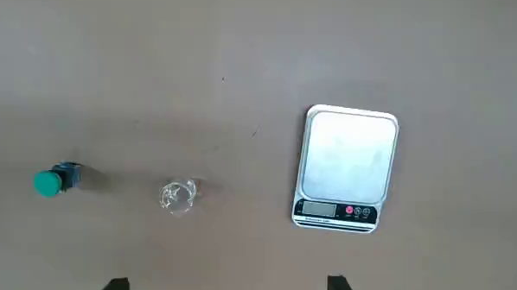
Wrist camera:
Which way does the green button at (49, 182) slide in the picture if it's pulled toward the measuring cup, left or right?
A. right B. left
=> A
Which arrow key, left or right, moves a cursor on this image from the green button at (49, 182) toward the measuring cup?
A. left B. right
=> B
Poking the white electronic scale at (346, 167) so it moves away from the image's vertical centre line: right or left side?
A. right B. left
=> B
